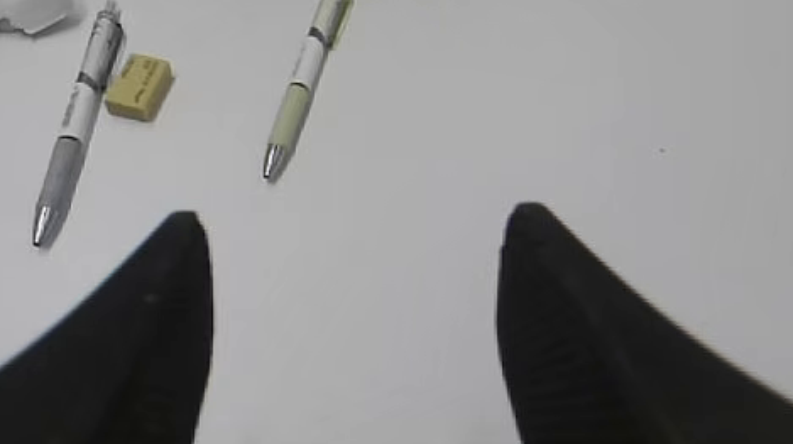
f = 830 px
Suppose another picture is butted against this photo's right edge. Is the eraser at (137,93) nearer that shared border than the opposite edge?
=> No
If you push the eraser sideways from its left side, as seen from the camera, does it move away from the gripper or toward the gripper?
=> Toward the gripper
